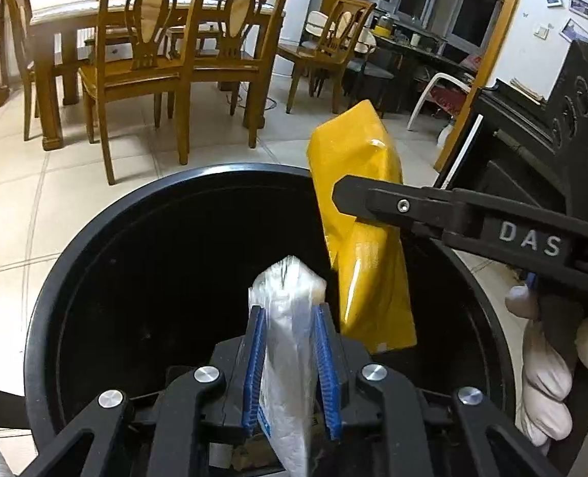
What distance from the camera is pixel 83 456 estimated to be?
48 mm

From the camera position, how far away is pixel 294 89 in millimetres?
2436

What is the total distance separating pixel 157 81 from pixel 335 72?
1877mm

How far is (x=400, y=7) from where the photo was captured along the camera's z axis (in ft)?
11.400

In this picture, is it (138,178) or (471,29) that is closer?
(138,178)

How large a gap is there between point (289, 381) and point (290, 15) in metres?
3.614

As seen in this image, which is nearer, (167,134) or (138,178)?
(138,178)

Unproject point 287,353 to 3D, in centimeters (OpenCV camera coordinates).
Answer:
(-0.2, 4.5, 11.8)

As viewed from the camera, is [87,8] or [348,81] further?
[348,81]

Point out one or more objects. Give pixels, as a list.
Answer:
- black trash bin (56,305)
- clear plastic wrapper (288,356)

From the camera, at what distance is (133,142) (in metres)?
1.629

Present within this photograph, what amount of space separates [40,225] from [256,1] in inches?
57.00

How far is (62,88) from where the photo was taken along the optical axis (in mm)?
1875

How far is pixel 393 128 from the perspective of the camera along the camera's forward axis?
294.8 centimetres

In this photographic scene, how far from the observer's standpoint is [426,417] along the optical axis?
0.214 feet

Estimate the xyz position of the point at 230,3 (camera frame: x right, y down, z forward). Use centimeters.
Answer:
(-30.1, -113.9, 120.0)

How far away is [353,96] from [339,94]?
0.299 m

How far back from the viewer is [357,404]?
0.072 meters
